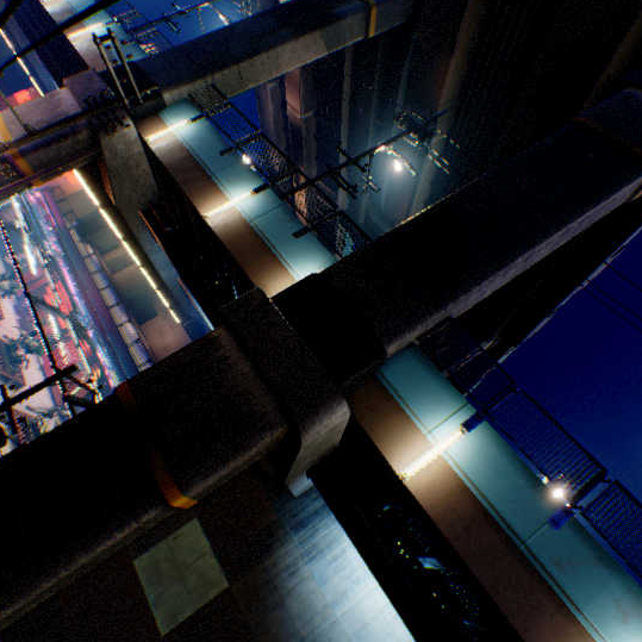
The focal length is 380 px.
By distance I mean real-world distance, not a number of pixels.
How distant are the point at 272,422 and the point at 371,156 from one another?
1154cm

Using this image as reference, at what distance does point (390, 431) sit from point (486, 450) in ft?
7.29

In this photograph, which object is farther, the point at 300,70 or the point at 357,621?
the point at 300,70

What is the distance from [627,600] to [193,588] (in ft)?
46.9

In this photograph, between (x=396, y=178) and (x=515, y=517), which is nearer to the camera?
(x=515, y=517)

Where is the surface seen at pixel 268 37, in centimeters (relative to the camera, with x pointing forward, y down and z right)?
(1700, -1255, -237)

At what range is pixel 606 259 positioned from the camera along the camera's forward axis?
18.1 m

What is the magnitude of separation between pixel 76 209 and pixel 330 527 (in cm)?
5378

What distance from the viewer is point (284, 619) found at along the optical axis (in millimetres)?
14504

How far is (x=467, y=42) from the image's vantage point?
19087 mm

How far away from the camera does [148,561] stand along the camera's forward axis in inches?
605

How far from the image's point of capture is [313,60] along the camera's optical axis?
18426 mm

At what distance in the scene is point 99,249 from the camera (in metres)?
65.2

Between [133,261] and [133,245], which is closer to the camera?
[133,245]

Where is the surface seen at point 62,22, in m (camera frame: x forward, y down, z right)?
(19.64, -15.82, -13.73)

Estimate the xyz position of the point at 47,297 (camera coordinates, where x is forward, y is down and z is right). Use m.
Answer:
(35.96, -2.33, -27.05)

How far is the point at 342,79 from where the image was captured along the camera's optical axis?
27061 mm

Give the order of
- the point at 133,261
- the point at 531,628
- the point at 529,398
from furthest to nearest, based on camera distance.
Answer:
the point at 133,261, the point at 529,398, the point at 531,628

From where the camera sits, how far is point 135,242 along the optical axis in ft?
66.8

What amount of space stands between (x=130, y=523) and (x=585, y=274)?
2099 cm

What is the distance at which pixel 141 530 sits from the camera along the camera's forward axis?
8.52 m

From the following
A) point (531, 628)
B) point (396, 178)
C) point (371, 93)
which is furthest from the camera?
point (396, 178)

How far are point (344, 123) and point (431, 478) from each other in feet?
93.4
